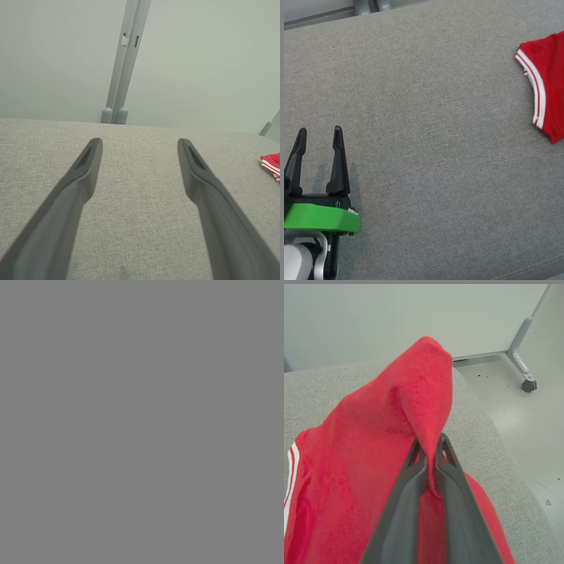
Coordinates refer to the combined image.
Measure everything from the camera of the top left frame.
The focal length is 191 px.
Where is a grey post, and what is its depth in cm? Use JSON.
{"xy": [126, 59], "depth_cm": 60.7}
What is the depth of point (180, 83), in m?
0.73
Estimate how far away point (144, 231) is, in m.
0.20
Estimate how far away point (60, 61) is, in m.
0.54
